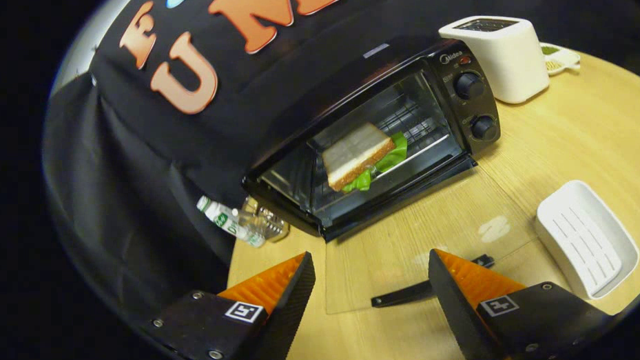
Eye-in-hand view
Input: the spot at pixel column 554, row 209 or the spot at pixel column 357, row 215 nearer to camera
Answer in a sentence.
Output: That would be the spot at pixel column 554, row 209.
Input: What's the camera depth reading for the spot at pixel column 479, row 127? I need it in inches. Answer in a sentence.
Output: Its depth is about 8.6 inches.
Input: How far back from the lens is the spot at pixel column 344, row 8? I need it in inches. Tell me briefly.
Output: Somewhere near 18.4 inches.
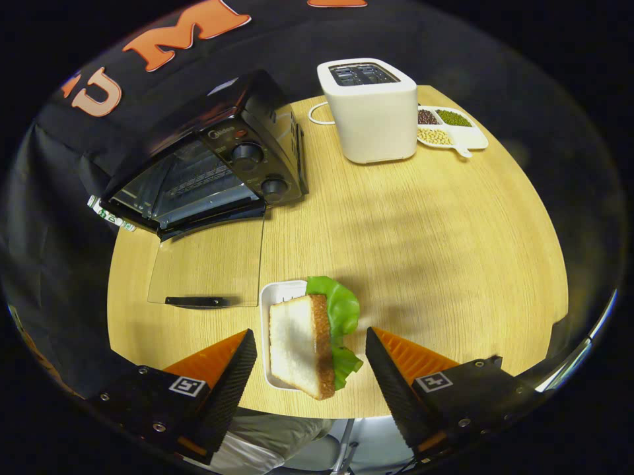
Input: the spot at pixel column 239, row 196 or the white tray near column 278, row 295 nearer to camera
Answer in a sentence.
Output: That would be the white tray near column 278, row 295.
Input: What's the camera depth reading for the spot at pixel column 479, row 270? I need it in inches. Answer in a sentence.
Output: Its depth is about 8.7 inches.
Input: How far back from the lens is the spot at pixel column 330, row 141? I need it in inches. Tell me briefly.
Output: Somewhere near 15.3 inches.
